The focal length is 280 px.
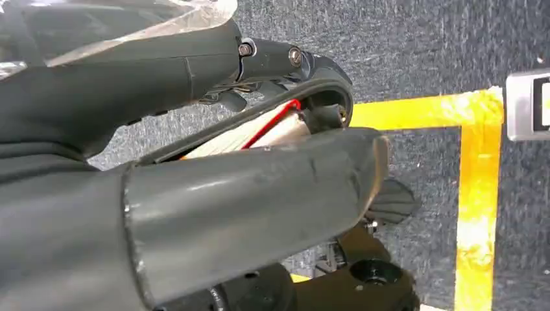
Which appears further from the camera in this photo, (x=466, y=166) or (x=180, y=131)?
(x=180, y=131)

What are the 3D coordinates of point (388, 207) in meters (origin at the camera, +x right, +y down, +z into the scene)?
(0.247, 0.114, 0.633)

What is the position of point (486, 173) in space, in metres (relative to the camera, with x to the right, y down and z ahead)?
(0.417, 0.034, 0.554)

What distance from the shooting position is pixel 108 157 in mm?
1061

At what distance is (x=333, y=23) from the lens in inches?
25.71

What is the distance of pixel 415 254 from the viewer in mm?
632

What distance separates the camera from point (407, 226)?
0.631m

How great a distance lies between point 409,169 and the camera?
616 mm

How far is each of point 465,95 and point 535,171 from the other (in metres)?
0.191

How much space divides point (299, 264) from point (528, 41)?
704 mm

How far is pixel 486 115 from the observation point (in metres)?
0.542

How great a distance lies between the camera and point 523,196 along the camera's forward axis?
21.04 inches

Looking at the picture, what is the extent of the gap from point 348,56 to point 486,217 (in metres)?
0.454

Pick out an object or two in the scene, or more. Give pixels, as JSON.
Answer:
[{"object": "card", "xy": [259, 133]}]

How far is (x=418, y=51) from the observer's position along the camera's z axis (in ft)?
1.911

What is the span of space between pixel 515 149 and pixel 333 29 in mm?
456

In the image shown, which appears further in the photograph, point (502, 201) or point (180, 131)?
point (180, 131)

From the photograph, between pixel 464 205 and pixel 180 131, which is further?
pixel 180 131
